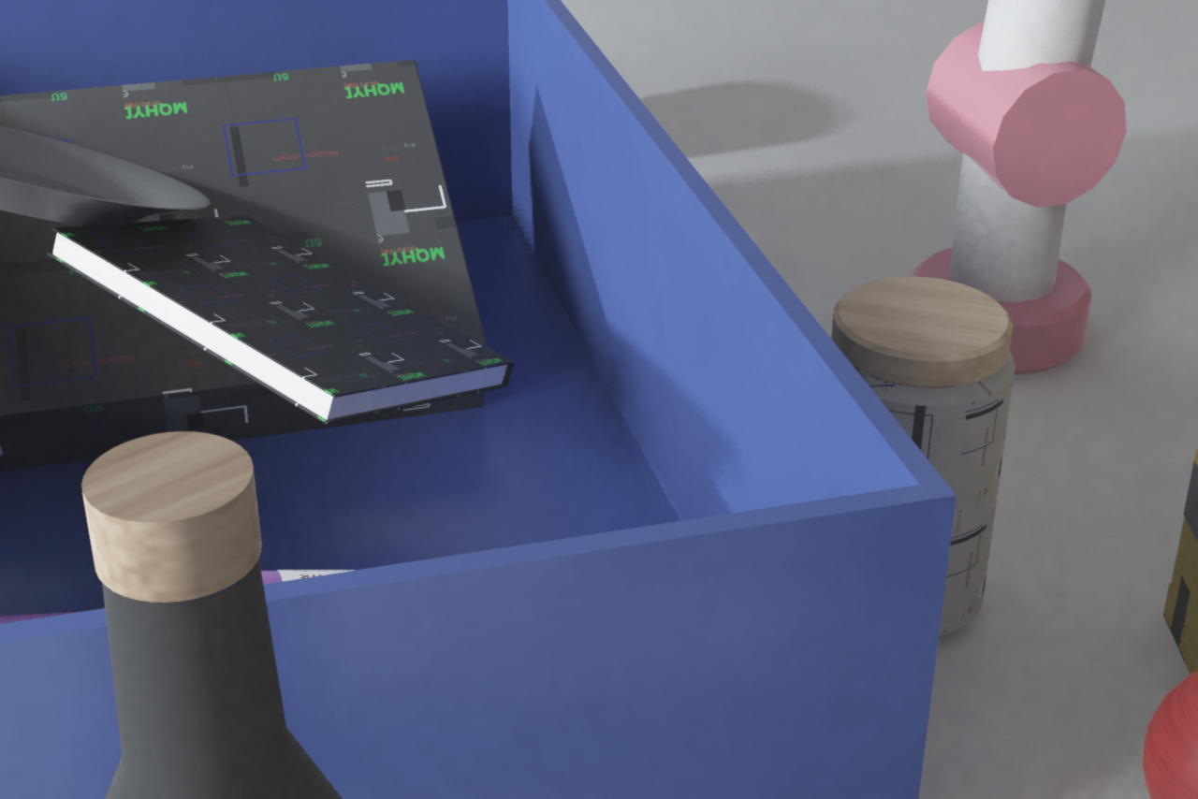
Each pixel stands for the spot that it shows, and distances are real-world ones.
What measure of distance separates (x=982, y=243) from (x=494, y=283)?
0.919 feet

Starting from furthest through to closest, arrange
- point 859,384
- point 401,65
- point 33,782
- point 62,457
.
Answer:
1. point 401,65
2. point 62,457
3. point 859,384
4. point 33,782

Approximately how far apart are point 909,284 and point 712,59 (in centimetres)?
67.5

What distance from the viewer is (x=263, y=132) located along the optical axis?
95.3 centimetres

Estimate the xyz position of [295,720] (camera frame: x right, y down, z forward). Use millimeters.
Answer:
(-89, 94, 533)

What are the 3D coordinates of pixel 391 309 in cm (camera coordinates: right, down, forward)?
(-9.6, -4.2, 84.2)

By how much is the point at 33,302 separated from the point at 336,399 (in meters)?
0.225

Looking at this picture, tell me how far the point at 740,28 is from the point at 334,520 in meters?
0.742

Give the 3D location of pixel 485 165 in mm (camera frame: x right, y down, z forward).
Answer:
(-70, -144, 1110)

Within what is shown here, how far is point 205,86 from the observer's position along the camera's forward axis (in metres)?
0.967

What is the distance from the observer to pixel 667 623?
1.811 feet

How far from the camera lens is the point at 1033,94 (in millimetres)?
888

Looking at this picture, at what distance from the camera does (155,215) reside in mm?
914

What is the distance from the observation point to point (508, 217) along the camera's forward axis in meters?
1.129

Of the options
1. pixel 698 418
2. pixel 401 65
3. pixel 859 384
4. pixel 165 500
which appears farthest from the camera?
pixel 401 65

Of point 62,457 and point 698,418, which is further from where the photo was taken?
point 62,457

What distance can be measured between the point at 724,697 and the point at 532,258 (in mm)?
542

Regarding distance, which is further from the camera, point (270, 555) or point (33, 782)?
point (270, 555)

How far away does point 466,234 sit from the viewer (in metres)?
1.108

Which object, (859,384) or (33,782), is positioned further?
(859,384)

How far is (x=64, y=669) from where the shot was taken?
0.502 m

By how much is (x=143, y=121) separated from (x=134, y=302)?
195 mm

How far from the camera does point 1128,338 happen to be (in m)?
1.002
